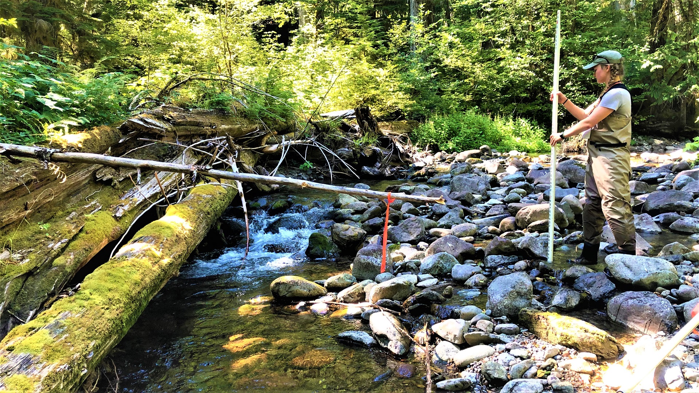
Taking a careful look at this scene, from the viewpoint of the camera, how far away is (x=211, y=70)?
35.1 feet

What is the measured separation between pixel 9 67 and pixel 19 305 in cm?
297

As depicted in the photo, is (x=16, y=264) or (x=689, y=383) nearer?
(x=689, y=383)

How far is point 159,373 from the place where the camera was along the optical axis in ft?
11.3

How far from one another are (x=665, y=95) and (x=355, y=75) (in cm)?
1528

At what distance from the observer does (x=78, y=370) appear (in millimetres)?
2633

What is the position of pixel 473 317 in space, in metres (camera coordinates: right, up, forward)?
(1.15, -1.13, 3.88)

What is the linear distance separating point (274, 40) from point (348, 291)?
14.7 metres

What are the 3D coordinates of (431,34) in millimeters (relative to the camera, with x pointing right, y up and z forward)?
(3989, 7916, 20391)

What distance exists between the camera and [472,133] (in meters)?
18.0

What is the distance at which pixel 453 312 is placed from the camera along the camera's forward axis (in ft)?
13.2

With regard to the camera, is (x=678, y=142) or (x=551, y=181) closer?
(x=551, y=181)

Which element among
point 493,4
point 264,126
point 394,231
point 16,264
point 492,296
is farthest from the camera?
point 493,4

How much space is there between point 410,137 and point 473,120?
2.92 m

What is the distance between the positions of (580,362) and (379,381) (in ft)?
4.89

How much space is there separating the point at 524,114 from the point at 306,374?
2106cm

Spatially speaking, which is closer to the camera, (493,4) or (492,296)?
(492,296)

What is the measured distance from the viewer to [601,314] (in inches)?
154

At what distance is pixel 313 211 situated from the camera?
898 centimetres

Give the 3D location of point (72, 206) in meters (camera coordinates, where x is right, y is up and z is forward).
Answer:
(-2.87, -0.10, 4.33)

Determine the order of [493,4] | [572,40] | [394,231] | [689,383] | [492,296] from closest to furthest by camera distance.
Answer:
[689,383], [492,296], [394,231], [572,40], [493,4]

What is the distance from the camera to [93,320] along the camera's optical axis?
294cm

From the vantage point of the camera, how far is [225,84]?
359 inches
